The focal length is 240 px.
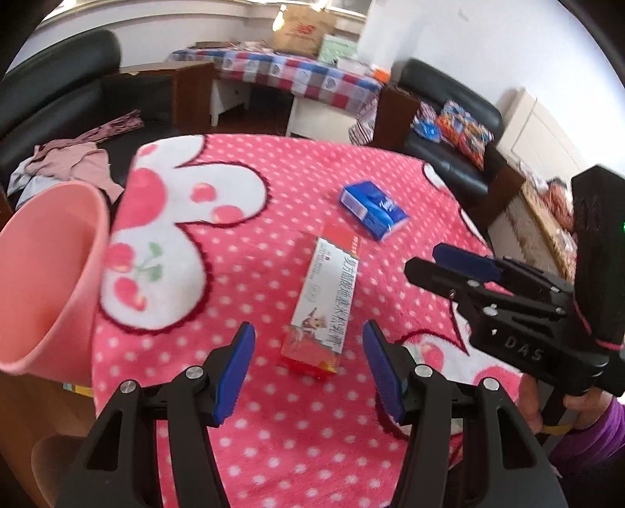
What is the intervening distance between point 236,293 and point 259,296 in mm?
19

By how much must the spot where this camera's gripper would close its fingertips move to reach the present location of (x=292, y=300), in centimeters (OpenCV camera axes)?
(-1.5, -0.6, 6.8)

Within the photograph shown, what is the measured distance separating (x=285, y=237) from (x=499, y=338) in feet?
0.652

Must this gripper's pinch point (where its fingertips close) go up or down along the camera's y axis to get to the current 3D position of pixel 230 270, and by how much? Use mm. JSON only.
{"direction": "up", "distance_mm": 30}

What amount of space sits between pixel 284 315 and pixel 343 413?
3.50 inches

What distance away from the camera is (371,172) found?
1.150 ft

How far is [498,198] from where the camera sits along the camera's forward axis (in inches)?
39.00

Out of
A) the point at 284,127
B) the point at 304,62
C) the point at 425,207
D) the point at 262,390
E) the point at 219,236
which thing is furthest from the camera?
the point at 284,127

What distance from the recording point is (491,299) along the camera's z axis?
0.095m

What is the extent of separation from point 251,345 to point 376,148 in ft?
3.905

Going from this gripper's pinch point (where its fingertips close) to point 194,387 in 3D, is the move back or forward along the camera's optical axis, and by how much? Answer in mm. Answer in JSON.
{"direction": "back", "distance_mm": 64}

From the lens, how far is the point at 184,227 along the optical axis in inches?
8.16

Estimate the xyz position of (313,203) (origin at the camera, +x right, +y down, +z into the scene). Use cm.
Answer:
(0.3, -7.2, 27.4)

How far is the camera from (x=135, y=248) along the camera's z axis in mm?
175

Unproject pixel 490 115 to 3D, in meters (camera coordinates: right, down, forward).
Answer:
(1.199, -1.008, 1.034)

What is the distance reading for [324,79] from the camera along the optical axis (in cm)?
91.5

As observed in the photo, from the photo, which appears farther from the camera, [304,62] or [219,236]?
[304,62]

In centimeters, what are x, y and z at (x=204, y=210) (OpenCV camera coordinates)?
(-10.9, -5.6, 22.5)

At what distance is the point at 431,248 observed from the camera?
11.46 inches

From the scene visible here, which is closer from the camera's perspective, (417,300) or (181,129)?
(417,300)

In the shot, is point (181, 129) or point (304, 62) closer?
point (181, 129)

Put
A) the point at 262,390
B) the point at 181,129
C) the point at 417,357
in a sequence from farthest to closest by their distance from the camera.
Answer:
1. the point at 181,129
2. the point at 417,357
3. the point at 262,390

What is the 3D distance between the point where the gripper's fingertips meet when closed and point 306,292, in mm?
49

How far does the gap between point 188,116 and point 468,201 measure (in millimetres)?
1339

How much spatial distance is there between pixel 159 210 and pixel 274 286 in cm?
14.6

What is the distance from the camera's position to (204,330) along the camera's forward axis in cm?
16.3

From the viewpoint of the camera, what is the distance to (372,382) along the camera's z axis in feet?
0.559
